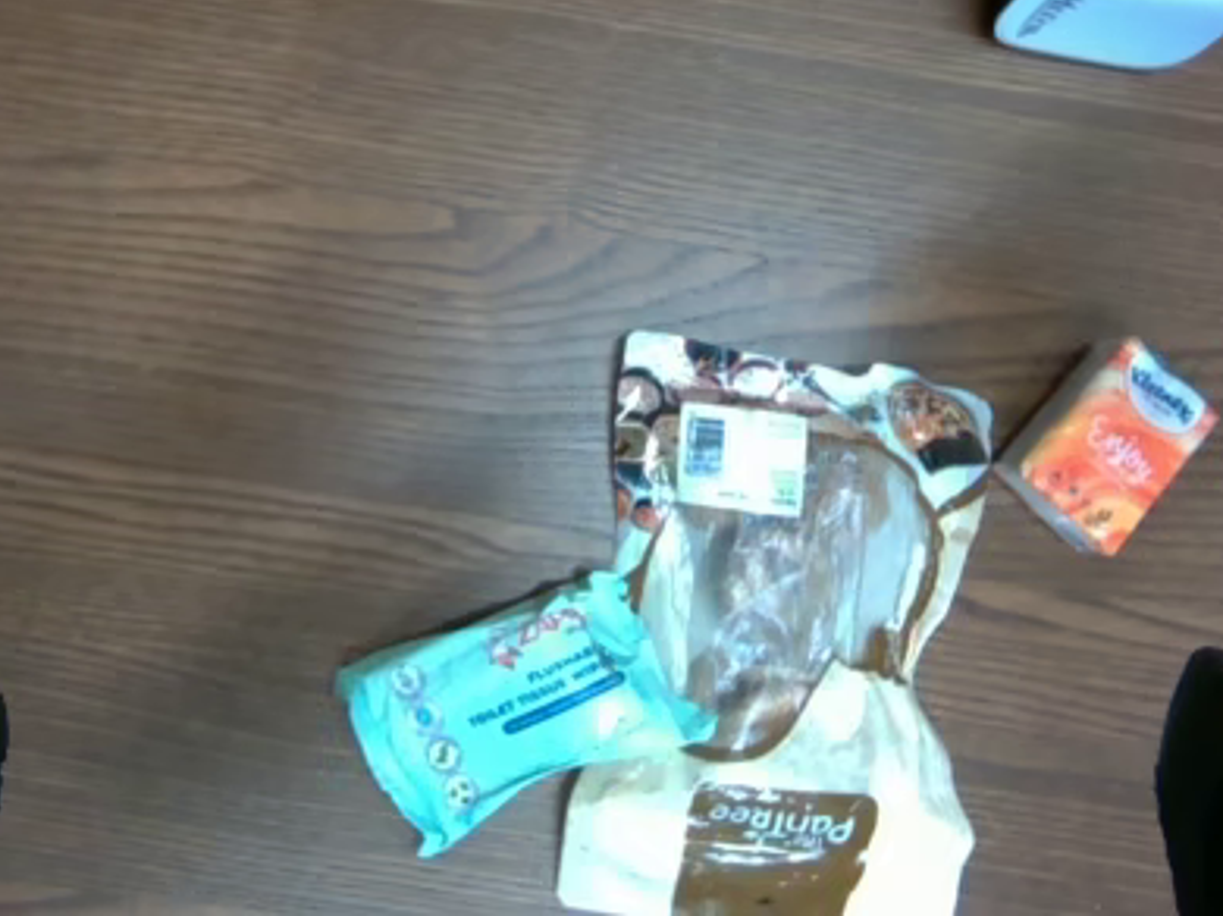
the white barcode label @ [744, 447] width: 5 centimetres.
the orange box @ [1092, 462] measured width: 5 centimetres.
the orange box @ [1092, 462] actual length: 8 centimetres.
